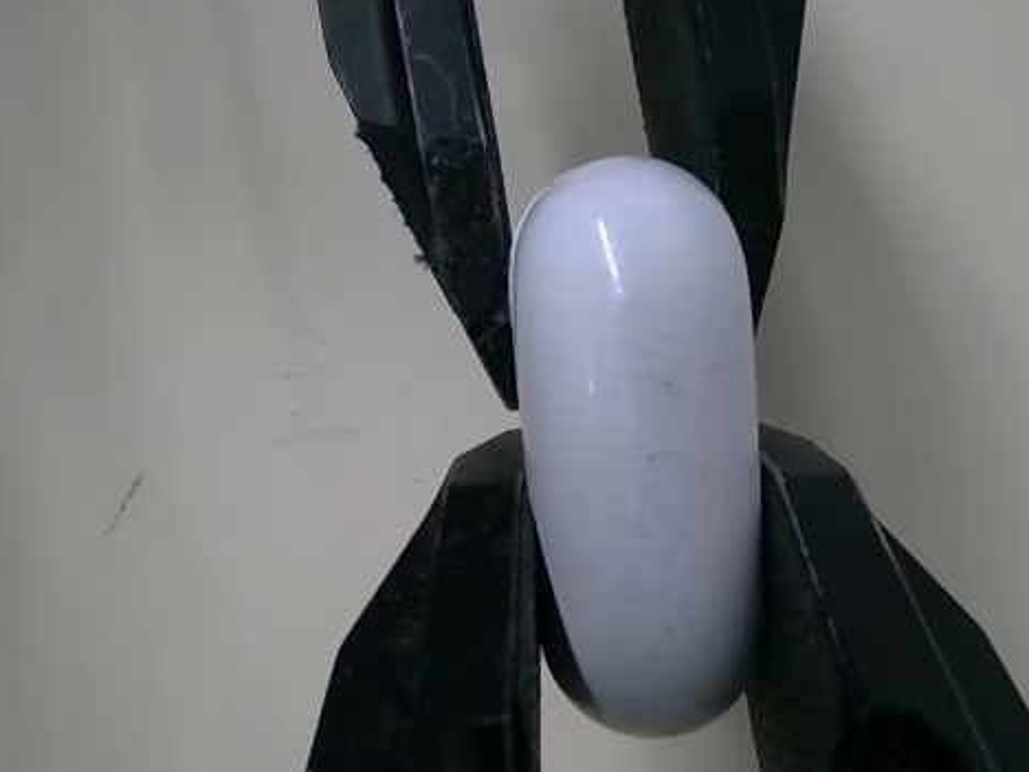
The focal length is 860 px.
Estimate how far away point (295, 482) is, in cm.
19.7
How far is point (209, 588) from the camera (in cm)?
19.1
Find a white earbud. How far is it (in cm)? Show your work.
Pixel: (629, 287)
Opposite edges: (617, 158), (668, 732)
Span in pixels = sqrt((668 - 617)**2 + (732 - 158)**2) = 576 px
Physical span ~ 4.9 cm
Depth = focal length * physical span / span in pixels = 860 * 4.9 / 576 = 7.3 cm
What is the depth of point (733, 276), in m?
0.07
